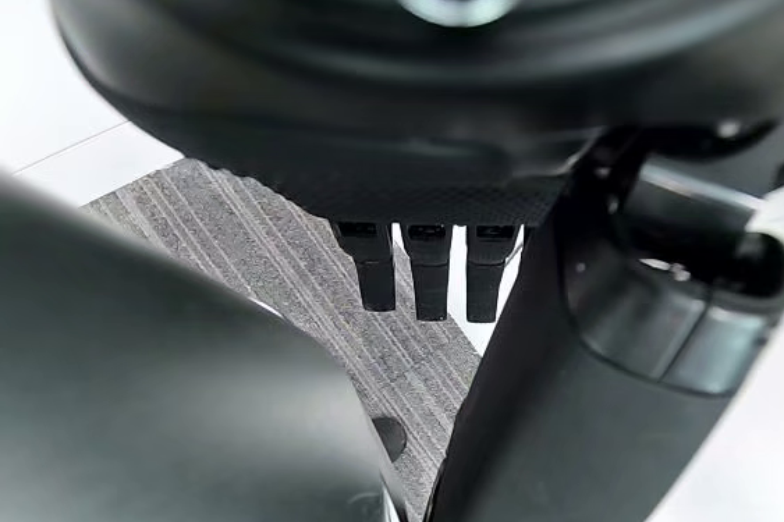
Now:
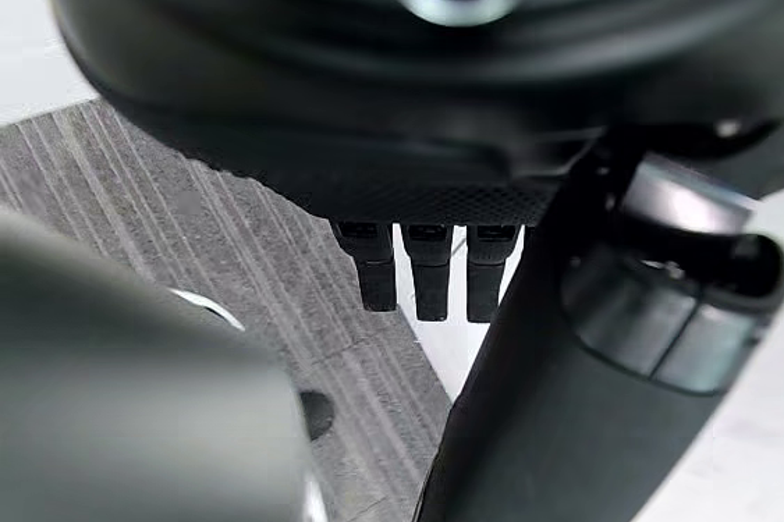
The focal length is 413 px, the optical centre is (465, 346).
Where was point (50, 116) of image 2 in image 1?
[115, 195]
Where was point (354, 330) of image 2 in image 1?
[413, 350]
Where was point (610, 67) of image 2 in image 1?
on the gripper
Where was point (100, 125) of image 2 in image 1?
[160, 196]
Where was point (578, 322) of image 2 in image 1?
on the gripper
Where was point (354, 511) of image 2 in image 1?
out of view
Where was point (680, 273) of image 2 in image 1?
on the gripper
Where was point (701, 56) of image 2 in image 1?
on the gripper
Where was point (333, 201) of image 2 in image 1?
on the gripper
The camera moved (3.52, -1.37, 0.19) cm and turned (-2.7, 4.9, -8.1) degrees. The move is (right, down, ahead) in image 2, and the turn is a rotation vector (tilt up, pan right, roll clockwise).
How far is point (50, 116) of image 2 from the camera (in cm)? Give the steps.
Match in image 1: (115, 195)
Lens distortion: too large to triangulate
Depth ≈ 53.6 cm
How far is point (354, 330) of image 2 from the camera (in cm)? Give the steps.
Match in image 1: (413, 350)
Lens distortion: small
With the camera's turn undone = (413, 350) rotated by (2.7, -4.9, 8.1) degrees = (378, 320)
Disparity in x = 378 - 354 = 24 px
Pixels from centre = 378 - 465 = -87 px
Depth = (focal length × move right - pixels from centre × move ahead) / disparity = (413 × 3.52 - (-87) × 0.19) / 24 = (1453.76 - (-16.53)) / 24 = 1470.29 / 24 = 61.3 cm
